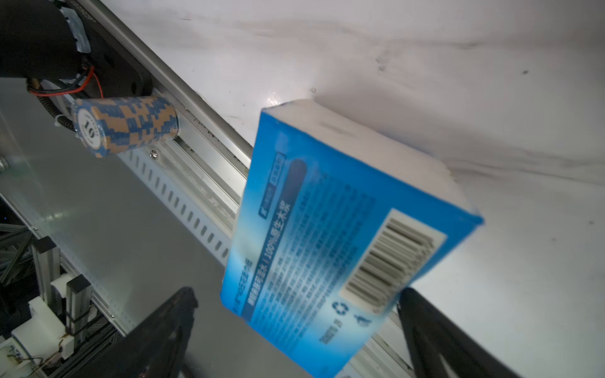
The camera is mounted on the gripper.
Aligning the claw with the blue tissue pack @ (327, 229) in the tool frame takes 1.3 cm to the right and 3.0 cm up.
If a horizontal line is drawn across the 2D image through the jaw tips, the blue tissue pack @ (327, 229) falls above it.
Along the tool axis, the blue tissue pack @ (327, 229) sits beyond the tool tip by 1.0 cm.
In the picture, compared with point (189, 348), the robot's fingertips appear higher.
